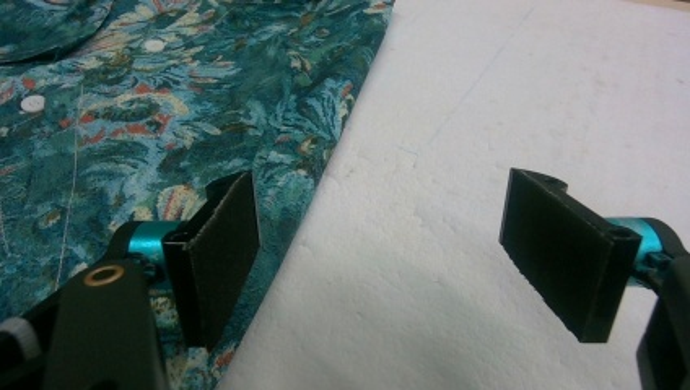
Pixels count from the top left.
> How much distance separates the camera from the spot at pixel (220, 212)?
About 7.6 centimeters.
> Estimate the true distance between the spot at pixel (186, 98) and the spot at pixel (220, 212).
Just about 15.7 centimeters.
> Which of the two, the spot at pixel (327, 60) or the spot at pixel (427, 291), is further from the camera?
The farther one is the spot at pixel (327, 60).
> Distance of the spot at pixel (427, 291) relative to the spot at pixel (558, 194)?
Just about 6.3 centimeters.
> Tell me how far into the scene the spot at pixel (558, 194) sits, measured from the camera.
The depth is 7.9 centimeters.
> the depth at the spot at pixel (119, 26)?
About 27.6 centimeters.
> distance camera the spot at pixel (614, 62)
Around 22.2 centimeters.
